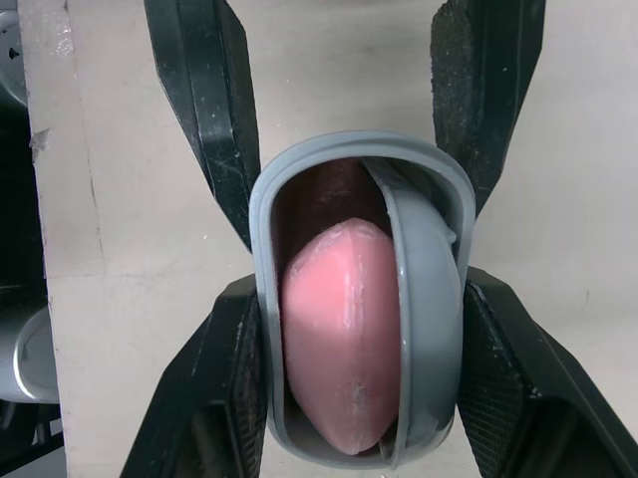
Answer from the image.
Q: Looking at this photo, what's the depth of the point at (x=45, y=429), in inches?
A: Depth: 18.1 in.
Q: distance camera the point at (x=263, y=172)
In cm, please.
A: 6.8 cm from the camera.
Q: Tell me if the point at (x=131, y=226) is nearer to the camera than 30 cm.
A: Yes.
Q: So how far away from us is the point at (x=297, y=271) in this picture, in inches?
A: Looks like 2.8 in.
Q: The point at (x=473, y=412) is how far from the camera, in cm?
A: About 7.1 cm from the camera.
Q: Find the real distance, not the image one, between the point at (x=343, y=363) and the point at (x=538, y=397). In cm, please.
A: approx 2.9 cm
